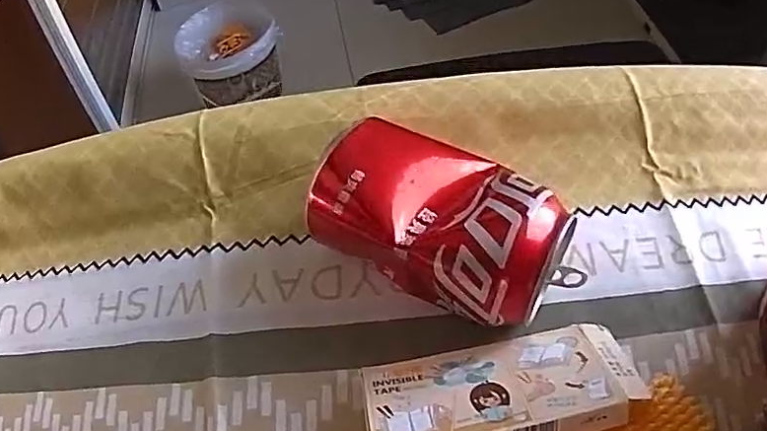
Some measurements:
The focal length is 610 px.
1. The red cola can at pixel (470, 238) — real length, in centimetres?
It comes to about 10.6 cm.
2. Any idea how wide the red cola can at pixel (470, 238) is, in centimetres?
The red cola can at pixel (470, 238): about 6.7 cm.
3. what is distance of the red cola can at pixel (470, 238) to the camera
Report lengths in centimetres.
I'd estimate 23.7 cm.
